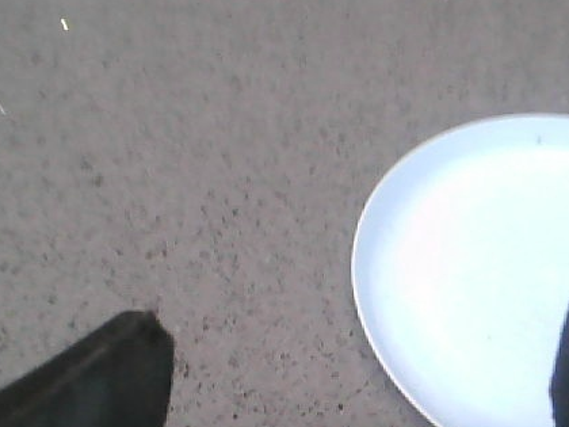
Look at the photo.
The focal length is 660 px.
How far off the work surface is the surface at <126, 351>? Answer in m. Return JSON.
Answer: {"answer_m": 0.165}
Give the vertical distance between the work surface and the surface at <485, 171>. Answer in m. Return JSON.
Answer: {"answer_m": 0.000}
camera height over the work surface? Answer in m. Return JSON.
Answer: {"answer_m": 0.252}
